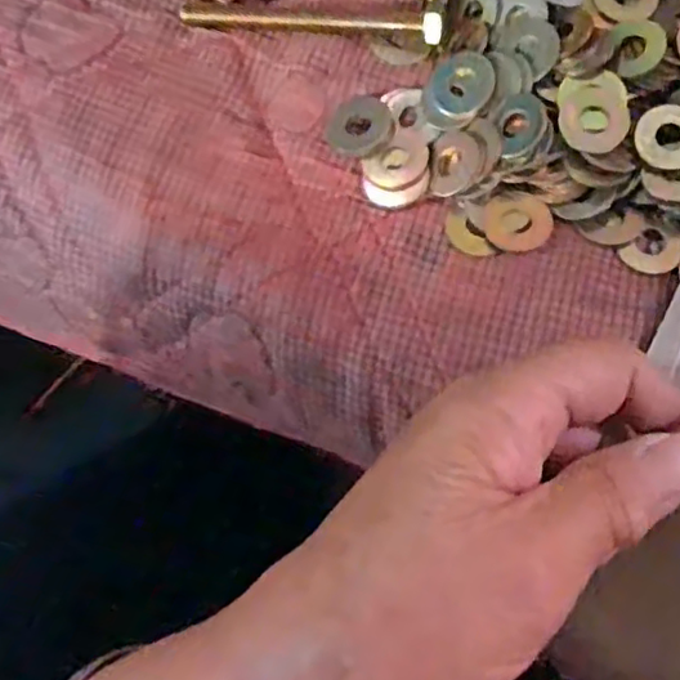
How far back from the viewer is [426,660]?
15.6 centimetres

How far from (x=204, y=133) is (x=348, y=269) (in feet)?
0.265

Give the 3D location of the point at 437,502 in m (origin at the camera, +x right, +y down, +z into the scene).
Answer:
(0.022, 0.034, 0.168)

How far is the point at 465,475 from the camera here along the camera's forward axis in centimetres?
17.1

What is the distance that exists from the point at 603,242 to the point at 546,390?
9.4 centimetres

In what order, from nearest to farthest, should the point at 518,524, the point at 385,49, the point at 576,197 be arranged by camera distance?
the point at 518,524, the point at 576,197, the point at 385,49

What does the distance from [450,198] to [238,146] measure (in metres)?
0.083

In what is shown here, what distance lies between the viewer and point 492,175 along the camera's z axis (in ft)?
0.851

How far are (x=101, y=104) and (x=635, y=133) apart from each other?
0.200 metres

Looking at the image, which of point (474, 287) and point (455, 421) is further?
point (474, 287)

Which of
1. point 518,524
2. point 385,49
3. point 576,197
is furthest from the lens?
point 385,49

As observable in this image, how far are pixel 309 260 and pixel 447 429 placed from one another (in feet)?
0.360

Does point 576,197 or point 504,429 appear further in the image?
point 576,197

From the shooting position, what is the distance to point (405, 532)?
16.8 cm

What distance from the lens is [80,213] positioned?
0.305 metres

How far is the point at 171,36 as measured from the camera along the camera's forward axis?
305mm

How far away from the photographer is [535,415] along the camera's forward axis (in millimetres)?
181

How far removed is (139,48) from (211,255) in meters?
0.093

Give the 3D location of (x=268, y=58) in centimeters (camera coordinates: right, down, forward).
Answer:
(-2.8, -11.1, 29.7)

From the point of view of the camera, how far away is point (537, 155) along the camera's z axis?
257 millimetres

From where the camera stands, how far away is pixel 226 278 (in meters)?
0.284

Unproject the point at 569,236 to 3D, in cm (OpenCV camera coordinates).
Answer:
(8.1, -3.6, 25.5)
